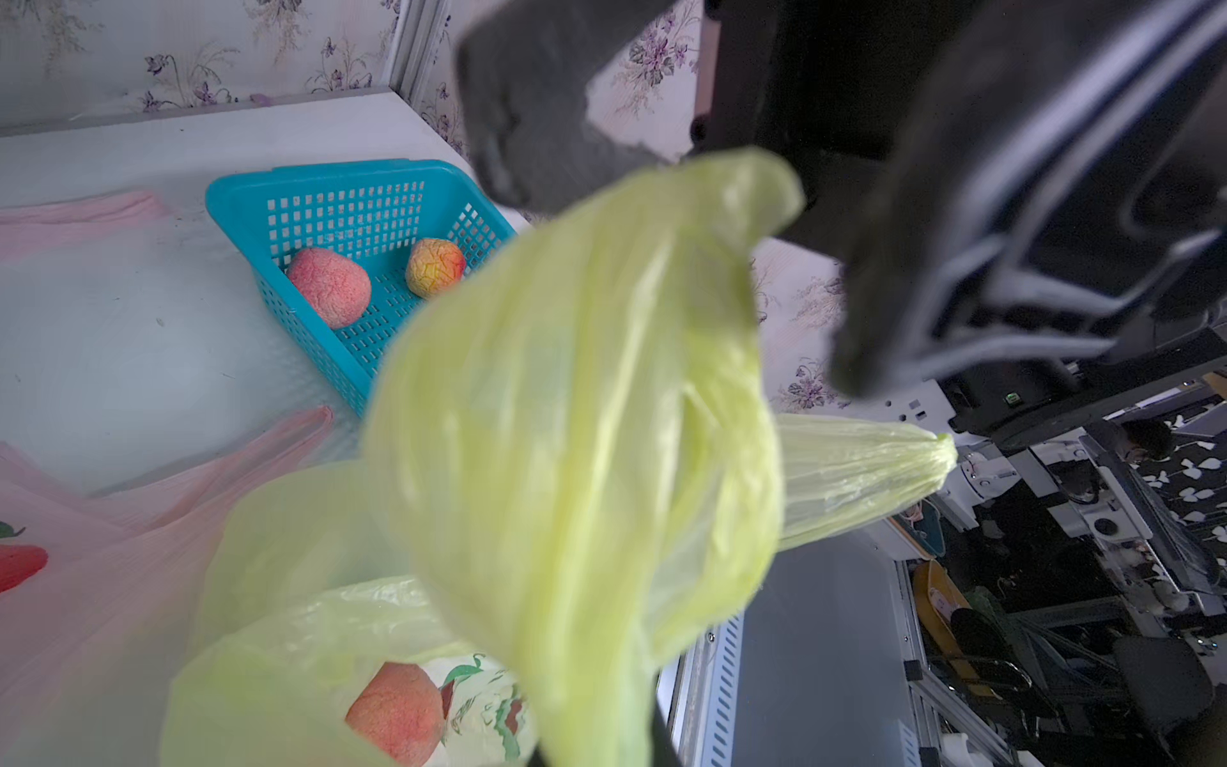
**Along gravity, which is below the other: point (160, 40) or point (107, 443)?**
point (107, 443)

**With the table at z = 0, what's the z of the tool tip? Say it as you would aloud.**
thirty-two centimetres

